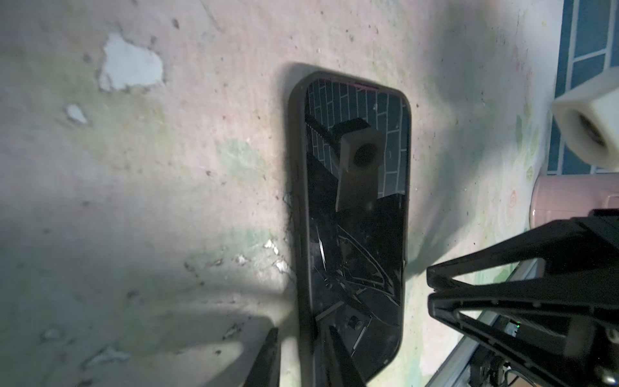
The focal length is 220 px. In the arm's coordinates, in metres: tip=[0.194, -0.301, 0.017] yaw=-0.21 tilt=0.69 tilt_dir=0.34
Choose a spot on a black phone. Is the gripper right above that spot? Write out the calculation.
Black phone: at (355, 200)
Spot straight below the gripper: (289, 327)
Offset right in the image: about 0.027 m
Offset up in the image: about 0.055 m
Image right, in the arm's axes = (cos(yaw), sin(yaw)) = (cos(-0.21), sin(-0.21)) = (0.978, -0.208)
Image up, in the arm's axes = (-sin(yaw), cos(yaw)) = (0.208, 0.978)
Move = offset right * image right + offset up * image up = 0.027 * (0.978, -0.208) + 0.055 * (0.208, 0.978) = (0.038, 0.048) m
Goal = tip + move = (0.194, -0.301) + (0.038, 0.048) = (0.232, -0.253) m
Distance to move = sqrt(0.038^2 + 0.048^2) = 0.061 m
Lined up (within 0.02 m)? 0.061 >= 0.02, so no
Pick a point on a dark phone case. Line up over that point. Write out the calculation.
Dark phone case: at (298, 234)
Spot straight below the gripper: (289, 327)
Offset right in the image: about 0.002 m
Offset up in the image: about 0.041 m
Image right, in the arm's axes = (cos(yaw), sin(yaw)) = (cos(-0.21), sin(-0.21)) = (0.978, -0.208)
Image up, in the arm's axes = (-sin(yaw), cos(yaw)) = (0.208, 0.978)
Move = offset right * image right + offset up * image up = 0.002 * (0.978, -0.208) + 0.041 * (0.208, 0.978) = (0.010, 0.040) m
Goal = tip + move = (0.194, -0.301) + (0.010, 0.040) = (0.204, -0.261) m
Distance to move = sqrt(0.010^2 + 0.040^2) = 0.041 m
Lined up to begin with (within 0.02 m)? 0.041 >= 0.02, so no
